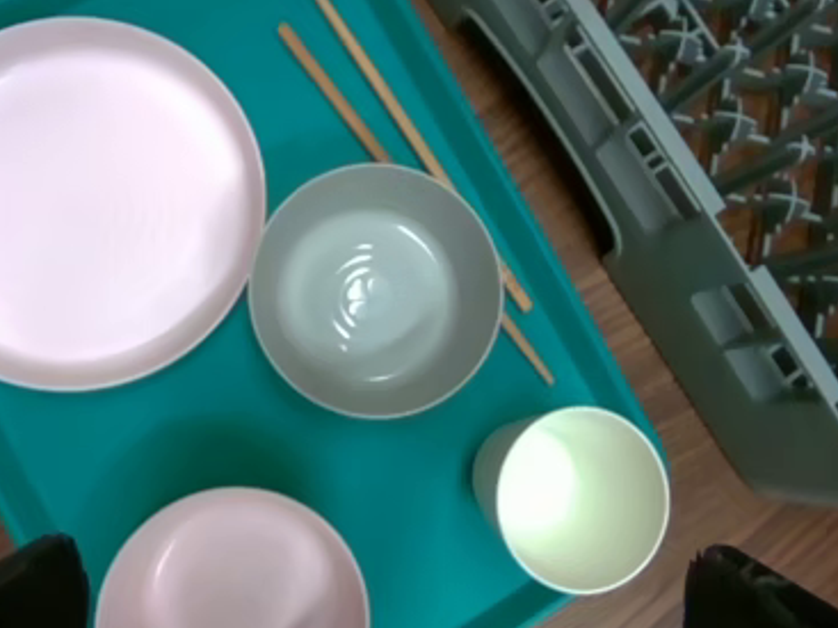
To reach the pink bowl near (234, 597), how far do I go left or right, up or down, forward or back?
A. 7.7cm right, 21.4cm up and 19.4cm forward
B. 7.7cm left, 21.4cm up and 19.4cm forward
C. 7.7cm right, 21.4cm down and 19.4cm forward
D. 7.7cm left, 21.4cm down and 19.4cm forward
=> D
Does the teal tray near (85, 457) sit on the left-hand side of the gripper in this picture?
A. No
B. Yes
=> B
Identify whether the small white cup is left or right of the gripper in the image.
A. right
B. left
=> A
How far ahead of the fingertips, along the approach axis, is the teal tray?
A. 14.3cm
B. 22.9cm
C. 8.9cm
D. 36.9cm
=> B
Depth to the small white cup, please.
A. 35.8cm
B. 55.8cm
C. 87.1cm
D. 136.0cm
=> A
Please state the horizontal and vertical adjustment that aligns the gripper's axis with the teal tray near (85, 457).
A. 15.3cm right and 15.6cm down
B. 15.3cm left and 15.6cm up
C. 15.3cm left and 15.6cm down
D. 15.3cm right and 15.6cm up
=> C
